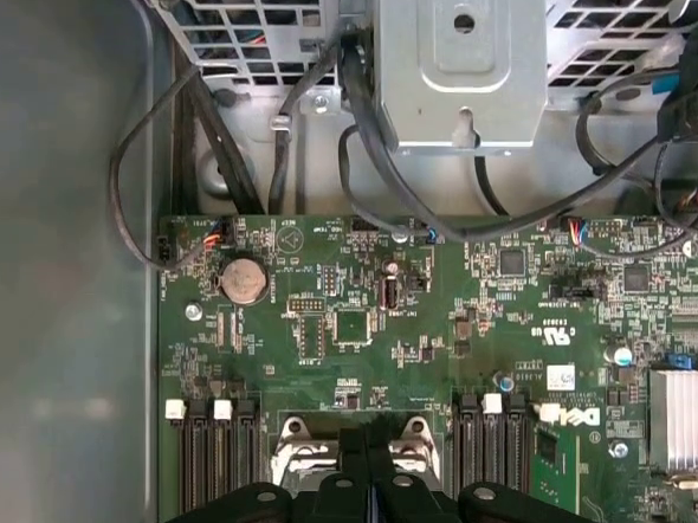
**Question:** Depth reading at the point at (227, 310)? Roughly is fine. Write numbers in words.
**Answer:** Two hundred thirteen millimetres.

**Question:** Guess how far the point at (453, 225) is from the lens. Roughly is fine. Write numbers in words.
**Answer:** Two hundred sixteen millimetres.

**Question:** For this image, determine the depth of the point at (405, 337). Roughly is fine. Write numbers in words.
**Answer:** Two hundred fifteen millimetres.

